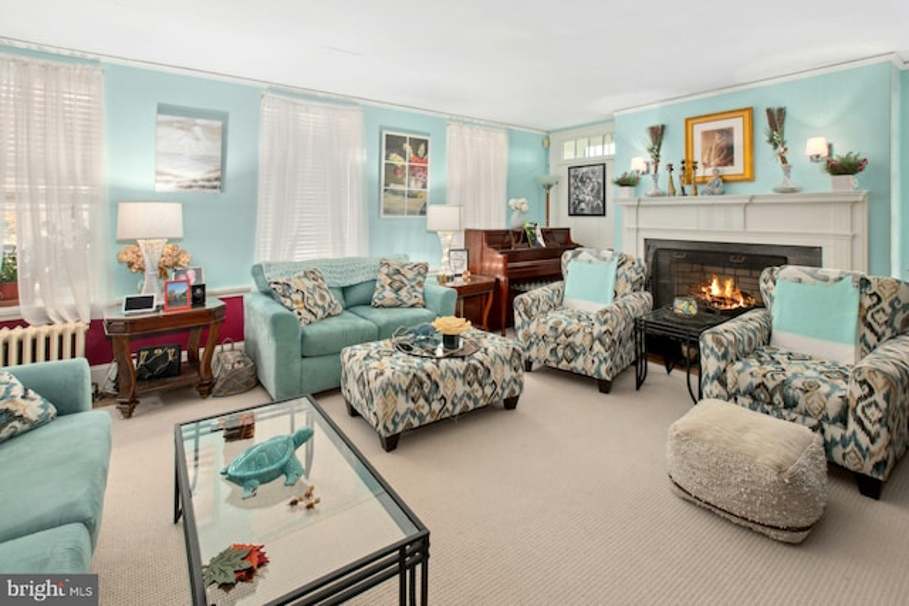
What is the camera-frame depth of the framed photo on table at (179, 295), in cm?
347.3
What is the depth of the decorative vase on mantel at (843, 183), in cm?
365.0
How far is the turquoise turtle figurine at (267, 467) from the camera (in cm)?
178.0
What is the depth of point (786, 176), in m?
3.997
